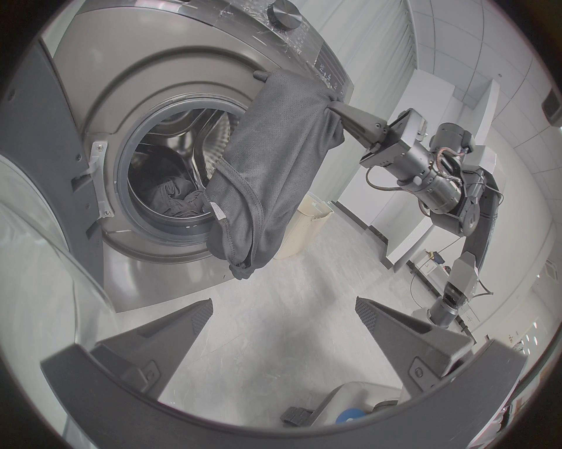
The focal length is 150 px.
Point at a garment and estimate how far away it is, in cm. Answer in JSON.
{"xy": [276, 150], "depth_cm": 14.2}
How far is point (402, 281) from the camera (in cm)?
153.3
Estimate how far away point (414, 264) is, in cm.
193.4
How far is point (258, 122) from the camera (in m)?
0.13
